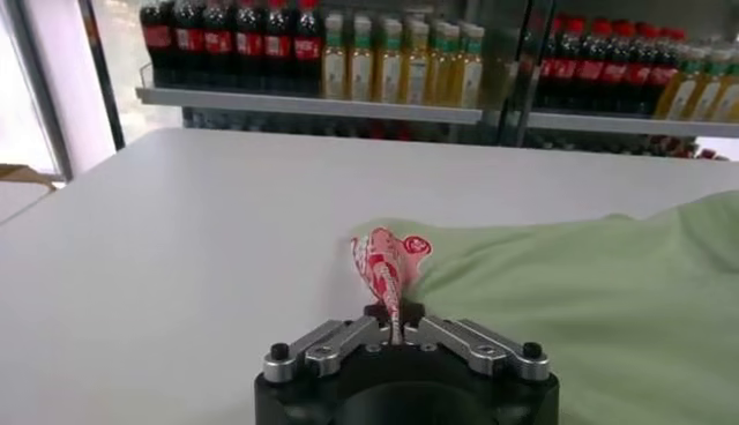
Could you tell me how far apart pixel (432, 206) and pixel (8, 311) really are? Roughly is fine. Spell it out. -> Thirty-one centimetres
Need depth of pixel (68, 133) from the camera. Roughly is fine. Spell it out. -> One hundred sixty-six centimetres
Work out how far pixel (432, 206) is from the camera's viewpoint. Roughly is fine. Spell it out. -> Thirty-seven centimetres
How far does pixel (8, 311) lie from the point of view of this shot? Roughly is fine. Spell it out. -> Twenty-one centimetres
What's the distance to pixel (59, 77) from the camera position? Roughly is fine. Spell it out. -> One hundred fifty-five centimetres
